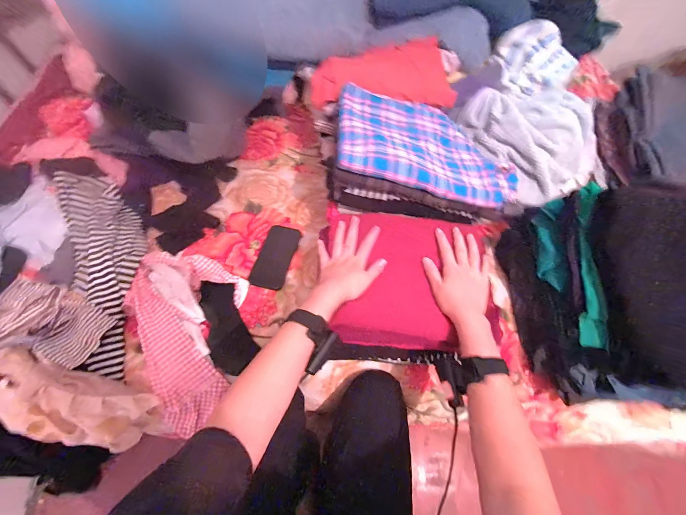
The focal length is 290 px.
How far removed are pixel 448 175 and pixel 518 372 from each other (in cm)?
40.5

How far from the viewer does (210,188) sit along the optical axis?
0.755m

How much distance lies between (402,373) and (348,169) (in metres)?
0.401

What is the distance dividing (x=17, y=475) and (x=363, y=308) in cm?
88.5

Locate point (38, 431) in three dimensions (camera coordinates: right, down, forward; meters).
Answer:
(-0.513, 0.294, 0.493)

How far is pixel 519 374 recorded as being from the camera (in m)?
0.568

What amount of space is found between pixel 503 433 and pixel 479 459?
42mm

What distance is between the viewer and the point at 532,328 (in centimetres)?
57.6

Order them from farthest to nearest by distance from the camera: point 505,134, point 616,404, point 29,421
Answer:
1. point 505,134
2. point 616,404
3. point 29,421

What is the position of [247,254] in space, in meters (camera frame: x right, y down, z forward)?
(-0.225, -0.006, 0.684)

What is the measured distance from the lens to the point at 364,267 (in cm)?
51.3

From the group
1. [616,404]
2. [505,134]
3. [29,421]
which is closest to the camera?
[29,421]

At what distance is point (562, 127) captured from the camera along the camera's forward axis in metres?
0.669

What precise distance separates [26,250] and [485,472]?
3.123 feet

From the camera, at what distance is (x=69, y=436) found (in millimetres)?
511

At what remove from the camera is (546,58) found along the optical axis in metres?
0.821

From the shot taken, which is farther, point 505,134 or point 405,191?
point 505,134

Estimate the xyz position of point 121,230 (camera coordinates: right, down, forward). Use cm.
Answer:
(-50.2, -6.0, 66.3)

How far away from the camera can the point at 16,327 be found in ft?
1.715

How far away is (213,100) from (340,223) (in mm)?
539

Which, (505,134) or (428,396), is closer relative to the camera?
(428,396)

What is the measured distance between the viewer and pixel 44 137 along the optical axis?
816 millimetres

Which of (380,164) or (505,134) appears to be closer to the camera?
(380,164)
